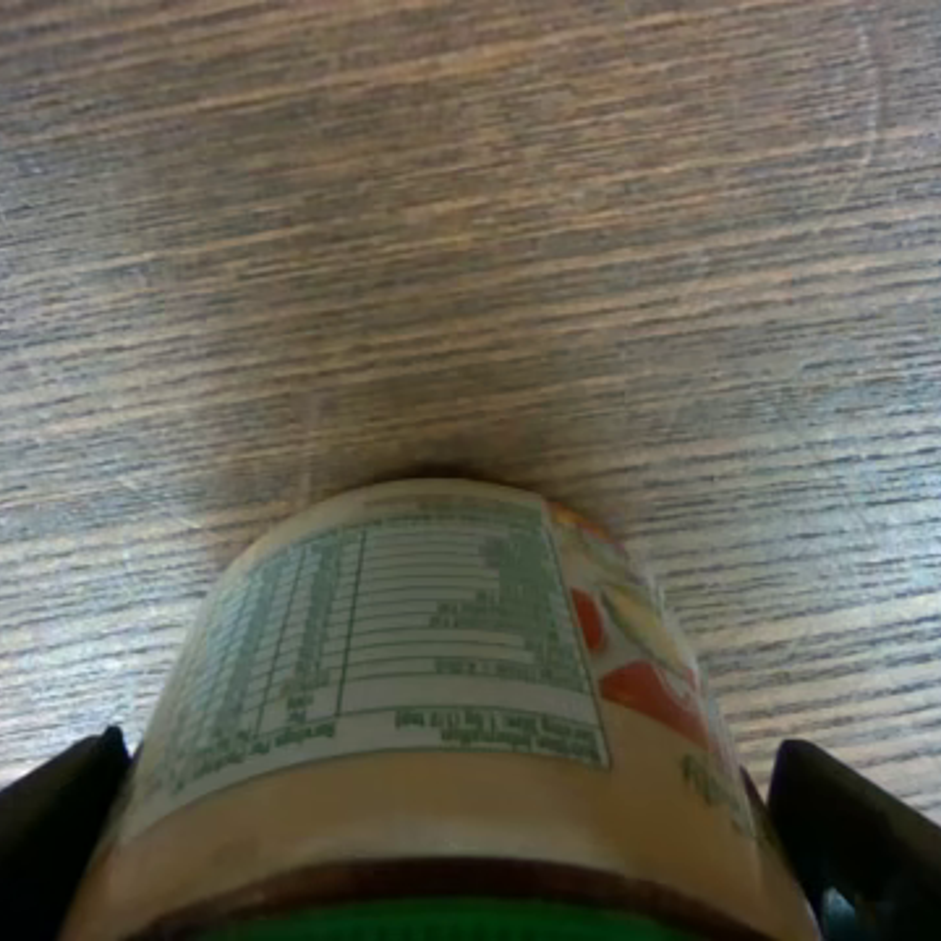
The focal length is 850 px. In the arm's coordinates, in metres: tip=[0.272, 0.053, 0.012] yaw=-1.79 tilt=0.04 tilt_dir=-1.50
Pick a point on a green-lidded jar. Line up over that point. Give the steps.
Green-lidded jar: pixel (406, 654)
Going straight down, the gripper lands at: (441, 645)
Offset right in the picture ≈ -0.003 m
Offset up in the picture ≈ 0.025 m
Picture right, in the arm's axes = (cos(yaw), sin(yaw)) = (cos(-1.79), sin(-1.79)) = (-0.217, -0.976)
Picture up, in the arm's axes = (-sin(yaw), cos(yaw)) = (0.976, -0.217)
Move = offset right * picture right + offset up * picture up = -0.003 * (-0.217, -0.976) + 0.025 * (0.976, -0.217) = (0.025, -0.002) m
New position = tip + move = (0.272, 0.053) + (0.025, -0.002) = (0.297, 0.051) m
Distance to move = sqrt(0.025^2 + (-0.002)^2) = 0.025 m
Lined up before the move (within 0.02 m)? 0.025 >= 0.02, so no
